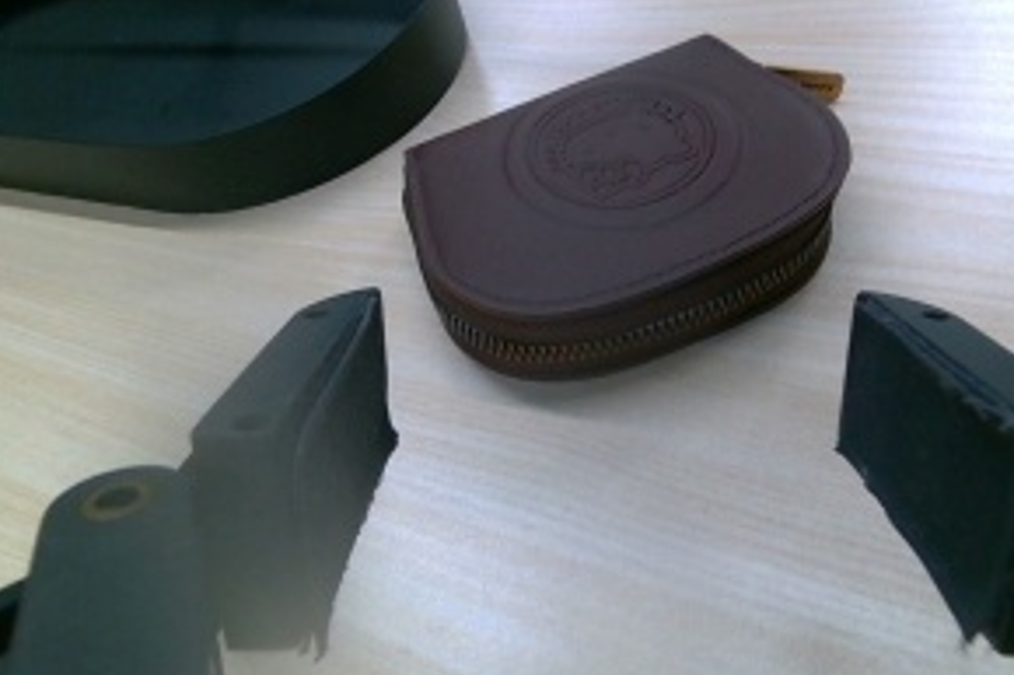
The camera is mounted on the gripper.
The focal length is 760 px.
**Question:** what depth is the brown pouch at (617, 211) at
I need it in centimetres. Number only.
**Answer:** 18.0

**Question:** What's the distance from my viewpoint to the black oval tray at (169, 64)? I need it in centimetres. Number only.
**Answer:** 32.2

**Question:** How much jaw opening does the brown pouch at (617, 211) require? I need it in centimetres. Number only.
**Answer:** 10.6

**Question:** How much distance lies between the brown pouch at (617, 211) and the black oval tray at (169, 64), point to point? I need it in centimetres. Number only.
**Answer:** 24.1

